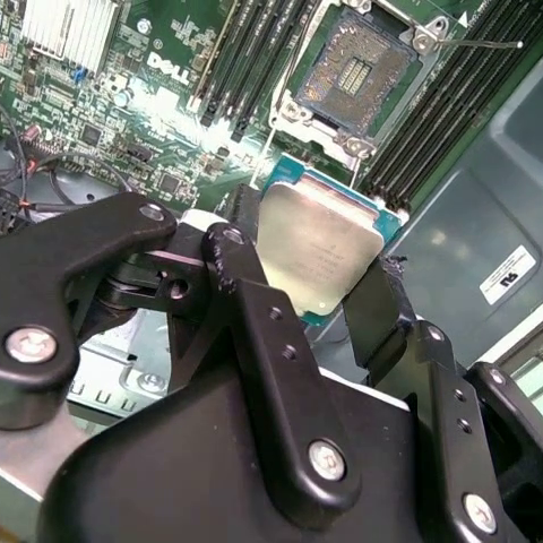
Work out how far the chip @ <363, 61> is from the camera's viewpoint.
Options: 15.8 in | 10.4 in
10.4 in
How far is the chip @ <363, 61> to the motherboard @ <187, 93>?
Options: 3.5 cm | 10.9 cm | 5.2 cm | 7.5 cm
10.9 cm
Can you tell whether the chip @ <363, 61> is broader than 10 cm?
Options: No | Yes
No
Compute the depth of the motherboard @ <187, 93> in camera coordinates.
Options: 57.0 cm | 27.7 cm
27.7 cm
